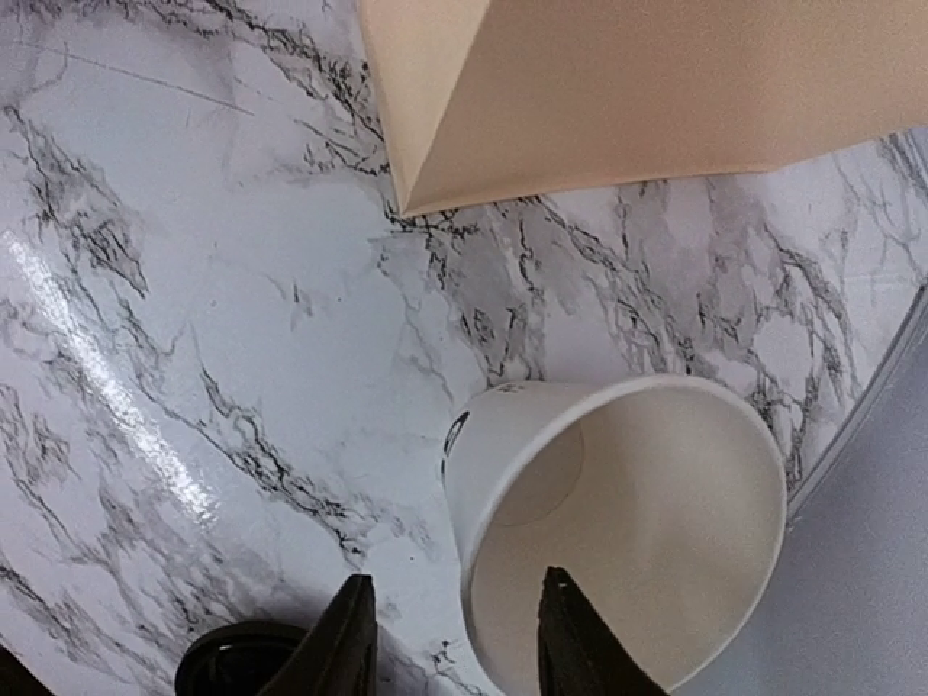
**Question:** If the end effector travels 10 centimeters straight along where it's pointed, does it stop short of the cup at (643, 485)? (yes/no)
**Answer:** no

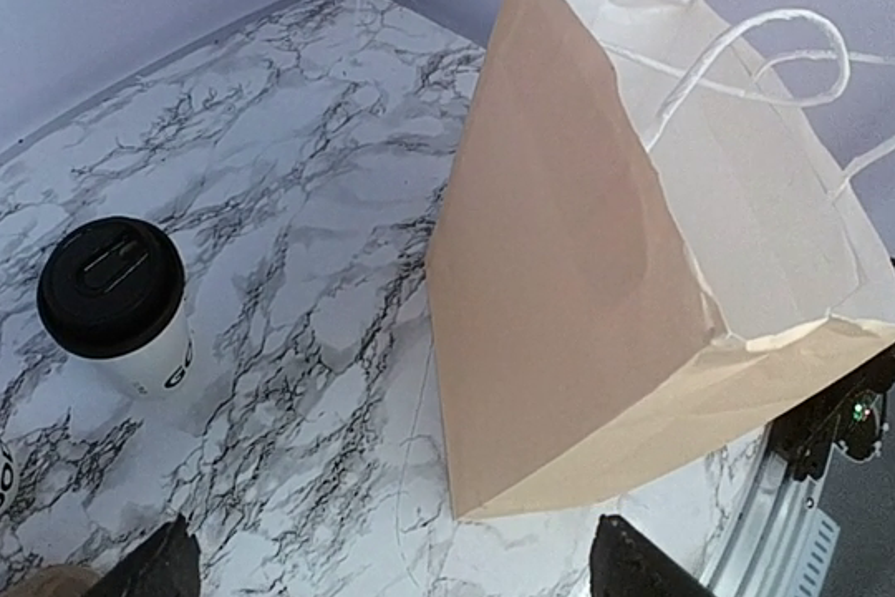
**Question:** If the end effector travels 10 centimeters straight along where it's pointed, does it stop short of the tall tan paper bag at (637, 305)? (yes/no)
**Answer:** no

